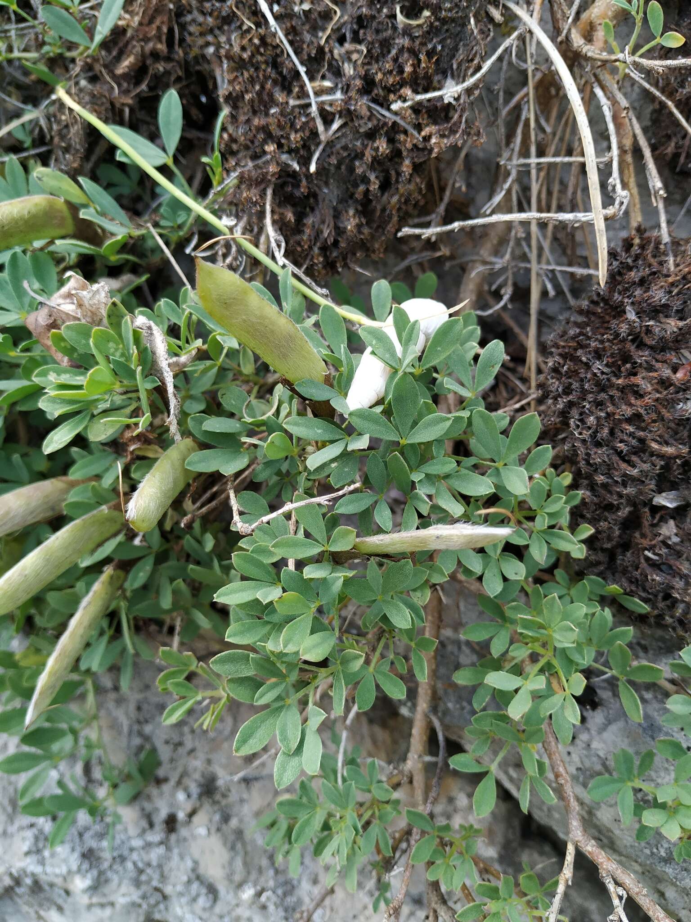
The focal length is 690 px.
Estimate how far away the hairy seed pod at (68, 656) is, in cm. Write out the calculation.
Edge pixels: (120, 568), (24, 724)
Actual size ≈ 3.8 cm
Size in pixels = √((120 - 24)² + (724 - 568)²) = 183 px
Distance from the camera = focal length · actual size / size in pixels = 690 · 3.8 / 183 = 14.3 cm
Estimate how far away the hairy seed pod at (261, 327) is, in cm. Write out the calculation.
Edge pixels: (196, 271), (325, 381)
Actual size ≈ 2.7 cm
Size in pixels = √((325 - 196)² + (381 - 271)²) = 170 px
Distance from the camera = focal length · actual size / size in pixels = 690 · 2.7 / 170 = 11.0 cm
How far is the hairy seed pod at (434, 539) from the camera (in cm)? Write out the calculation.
Edge pixels: (354, 544), (512, 532)
Actual size ≈ 2.4 cm
Size in pixels = √((512 - 354)² + (544 - 532)²) = 158 px
Distance from the camera = focal length · actual size / size in pixels = 690 · 2.4 / 158 = 10.5 cm
